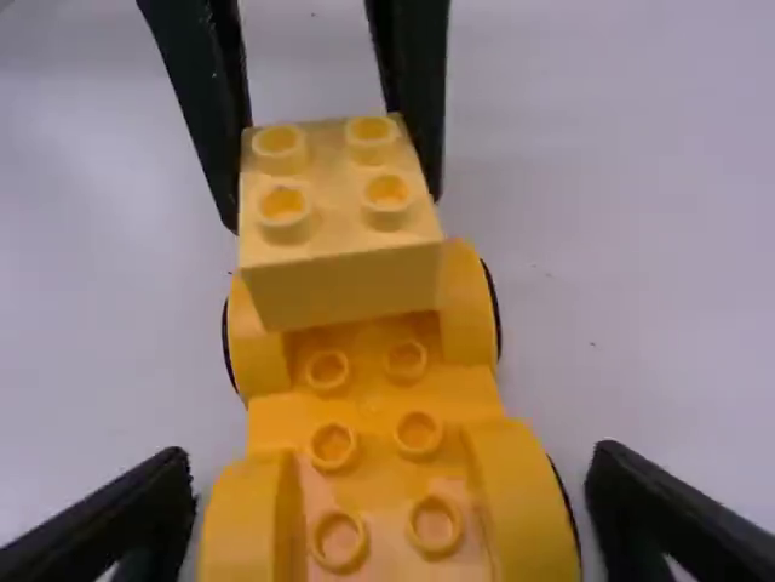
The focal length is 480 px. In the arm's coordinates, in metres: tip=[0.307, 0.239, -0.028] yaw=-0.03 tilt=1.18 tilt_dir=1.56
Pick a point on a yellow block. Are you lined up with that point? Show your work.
Yellow block: pixel (352, 285)
Spot straight below the gripper: (392, 470)
Gap right in the picture: about -0.005 m
Gap up in the picture: about 0.017 m
Picture right, in the arm's axes = (cos(yaw), sin(yaw)) = (cos(-0.03), sin(-0.03)) = (1.000, -0.030)
Picture up, in the arm's axes = (-sin(yaw), cos(yaw)) = (0.030, 1.000)
Move = gap right * picture right + gap up * picture up = -0.005 * (1.000, -0.030) + 0.017 * (0.030, 1.000) = (-0.004, 0.017) m
Target = tip + move = (0.307, 0.239) + (-0.004, 0.017) = (0.303, 0.256) m
Length of the move = sqrt((-0.004)^2 + 0.017^2) = 0.017 m
Lined up (within 0.02 m)? 0.017 < 0.02, so yes
